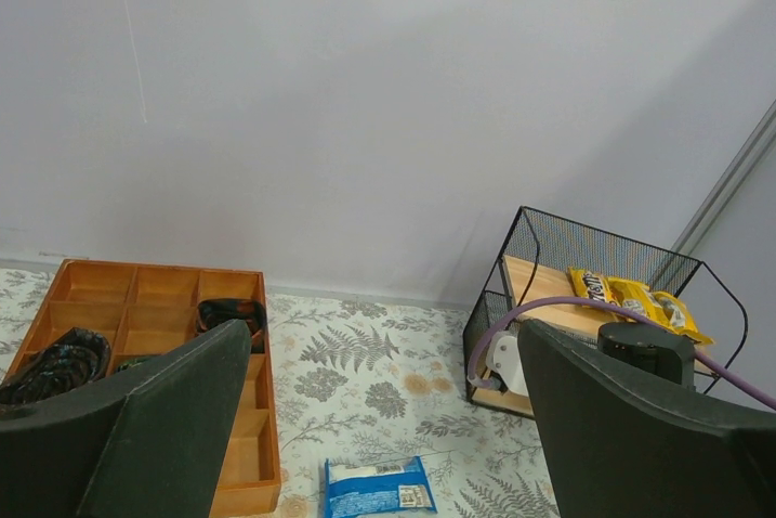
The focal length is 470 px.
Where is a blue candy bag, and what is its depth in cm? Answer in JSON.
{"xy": [385, 488], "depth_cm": 49.6}
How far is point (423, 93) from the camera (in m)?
0.643
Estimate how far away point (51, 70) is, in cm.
53.8
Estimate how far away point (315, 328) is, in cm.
70.6
